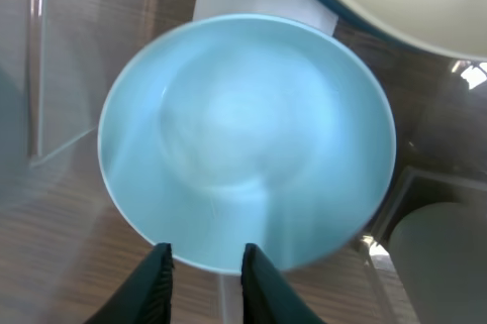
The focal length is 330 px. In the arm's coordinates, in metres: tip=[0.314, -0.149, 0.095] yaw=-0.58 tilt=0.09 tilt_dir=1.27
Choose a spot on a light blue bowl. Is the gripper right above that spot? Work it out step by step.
Light blue bowl: at (248, 130)
Spot straight below the gripper: (213, 140)
Gap right in the image ≈ 0.019 m
Gap up in the image ≈ 0.006 m
Image right, in the arm's axes = (cos(yaw), sin(yaw)) = (cos(-0.58), sin(-0.58)) = (0.836, -0.548)
Image up, in the arm's axes = (-sin(yaw), cos(yaw)) = (0.548, 0.836)
Move = gap right * image right + gap up * image up = 0.019 * (0.836, -0.548) + 0.006 * (0.548, 0.836) = (0.019, -0.005) m
Target = tip + move = (0.314, -0.149) + (0.019, -0.005) = (0.333, -0.154) m
Distance to move = sqrt(0.019^2 + (-0.005)^2) = 0.01965 m
Lined up (within 0.02 m)? 0.01965 < 0.02, so yes
